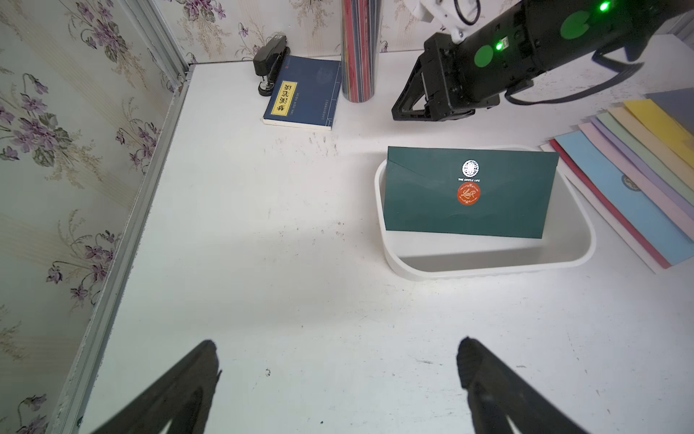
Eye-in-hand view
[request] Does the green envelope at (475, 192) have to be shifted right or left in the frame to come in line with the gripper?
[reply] left
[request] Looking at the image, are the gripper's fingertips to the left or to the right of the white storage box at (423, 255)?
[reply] left
